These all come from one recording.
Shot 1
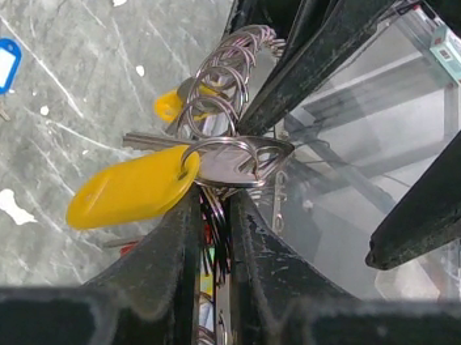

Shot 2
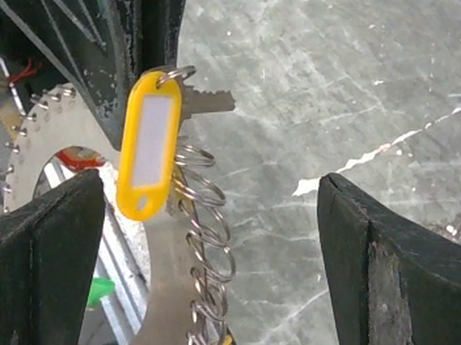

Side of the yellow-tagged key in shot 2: left.
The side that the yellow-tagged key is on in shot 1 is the left.
